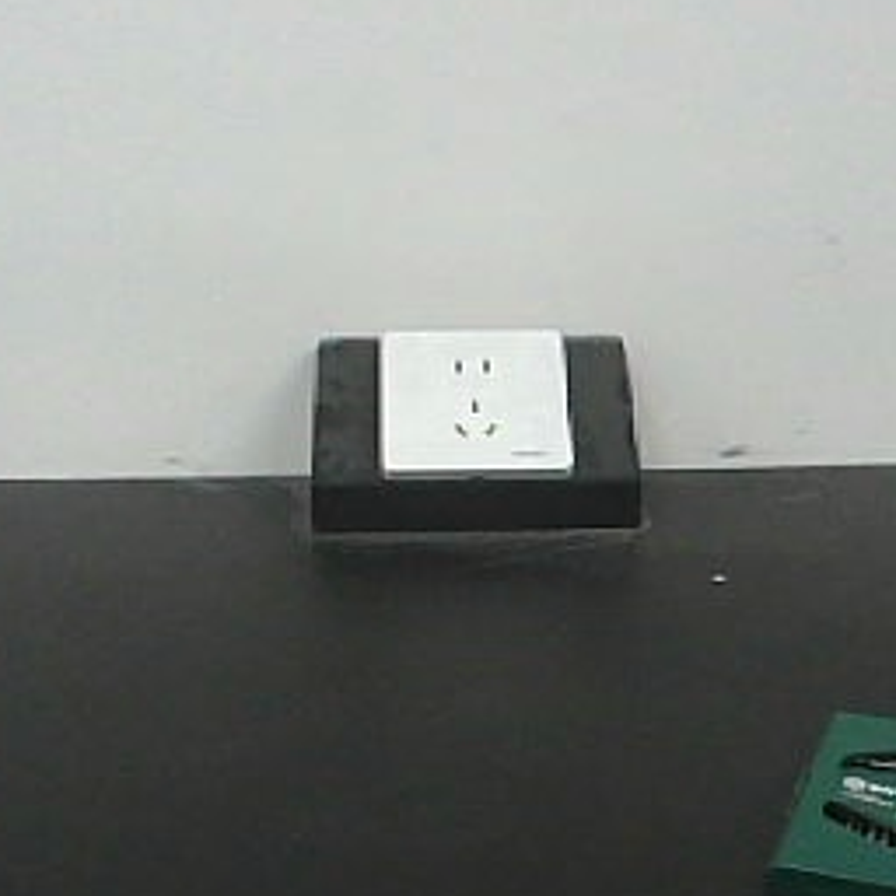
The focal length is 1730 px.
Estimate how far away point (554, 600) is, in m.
0.692
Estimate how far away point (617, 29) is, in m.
0.778
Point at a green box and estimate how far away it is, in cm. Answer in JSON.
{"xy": [890, 824], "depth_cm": 49.8}
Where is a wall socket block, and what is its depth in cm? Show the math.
Position in the image: (467, 421)
Edge pixels: (318, 434), (633, 427)
Apparent span = sqrt((633 - 318)**2 + (434 - 427)**2) = 315 px
Real span ~ 14.1 cm
Distance = focal length * real span / apparent span = 1730 * 14.1 / 315 = 77.4 cm
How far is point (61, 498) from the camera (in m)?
0.806
